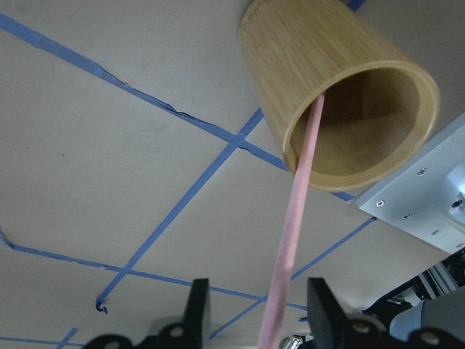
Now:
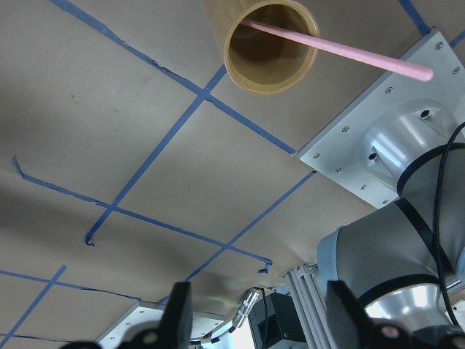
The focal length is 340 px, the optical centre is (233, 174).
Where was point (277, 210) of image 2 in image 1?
[325, 260]
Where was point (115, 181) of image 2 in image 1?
[126, 245]
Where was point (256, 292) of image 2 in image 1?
[296, 340]
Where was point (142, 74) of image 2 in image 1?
[154, 122]
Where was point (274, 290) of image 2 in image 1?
hidden
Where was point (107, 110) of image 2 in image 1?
[109, 169]
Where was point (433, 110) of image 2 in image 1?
out of view
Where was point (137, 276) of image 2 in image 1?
hidden
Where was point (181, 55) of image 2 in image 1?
[206, 95]
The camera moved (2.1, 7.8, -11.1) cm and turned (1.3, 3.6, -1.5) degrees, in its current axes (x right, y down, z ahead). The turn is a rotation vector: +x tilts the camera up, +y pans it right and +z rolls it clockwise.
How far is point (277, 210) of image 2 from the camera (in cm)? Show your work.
Same point in image 1: (325, 260)
Lens distortion: small
Corrected for the turn = (325, 260) rotated by (-1.3, -3.6, 1.5) degrees = (301, 269)
Shift in y = 269 − 210 = 59 px
Pixels from centre = 269 − 174 = 95 px
Depth = (focal length × move down − pixels from centre × move ahead) / shift = (340 × 7.8 − 95 × (-11.1)) / 59 = (2652 − (-1054.5)) / 59 = 3706.5 / 59 = 62.8 cm
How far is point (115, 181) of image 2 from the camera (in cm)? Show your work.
Same point in image 1: (126, 245)
Lens distortion: small
Corrected for the turn = (126, 245) rotated by (-1.3, -3.6, 1.5) degrees = (99, 252)
Shift in y = 252 − 181 = 71 px
Pixels from centre = 252 − 174 = 78 px
Depth = (focal length × move down − pixels from centre × move ahead) / shift = (340 × 7.8 − 78 × (-11.1)) / 71 = (2652 − (-865.8)) / 71 = 3517.8 / 71 = 49.5 cm
